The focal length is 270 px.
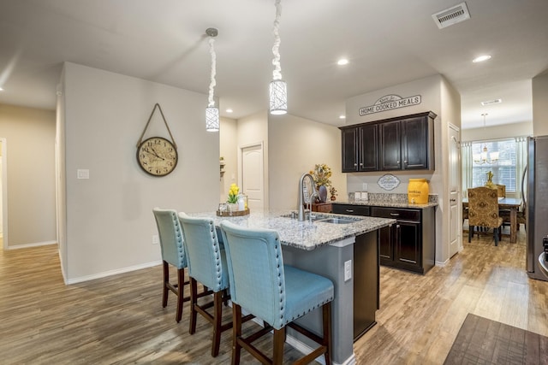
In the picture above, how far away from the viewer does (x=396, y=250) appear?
3680mm

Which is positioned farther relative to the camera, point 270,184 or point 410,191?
point 270,184

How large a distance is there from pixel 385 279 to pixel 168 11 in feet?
11.9

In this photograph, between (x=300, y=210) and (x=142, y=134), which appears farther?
(x=142, y=134)

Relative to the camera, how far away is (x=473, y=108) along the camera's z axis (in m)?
5.65

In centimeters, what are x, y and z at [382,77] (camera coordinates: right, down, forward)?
(153, -149, 383)

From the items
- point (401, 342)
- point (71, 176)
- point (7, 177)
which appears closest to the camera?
point (401, 342)

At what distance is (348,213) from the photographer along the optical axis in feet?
13.5

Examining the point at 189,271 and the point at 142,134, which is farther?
the point at 142,134

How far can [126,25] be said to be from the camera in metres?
2.53

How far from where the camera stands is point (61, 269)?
12.4 feet

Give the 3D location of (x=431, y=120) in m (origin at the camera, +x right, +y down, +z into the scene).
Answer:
(2.17, -0.86, 3.74)

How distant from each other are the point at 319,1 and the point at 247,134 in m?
3.97

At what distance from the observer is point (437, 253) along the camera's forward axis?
3816mm

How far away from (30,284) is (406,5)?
4.97 meters

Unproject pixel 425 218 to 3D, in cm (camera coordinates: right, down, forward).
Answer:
(197, 47, 352)

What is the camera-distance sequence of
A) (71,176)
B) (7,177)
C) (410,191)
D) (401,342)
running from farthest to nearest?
(7,177)
(410,191)
(71,176)
(401,342)

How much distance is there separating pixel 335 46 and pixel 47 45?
120 inches

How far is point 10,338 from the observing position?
2.14 meters

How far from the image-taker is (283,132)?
5848 millimetres

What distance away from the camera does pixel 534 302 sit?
2.66 m

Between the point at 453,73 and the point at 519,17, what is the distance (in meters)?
1.27

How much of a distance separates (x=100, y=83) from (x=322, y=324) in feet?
12.4
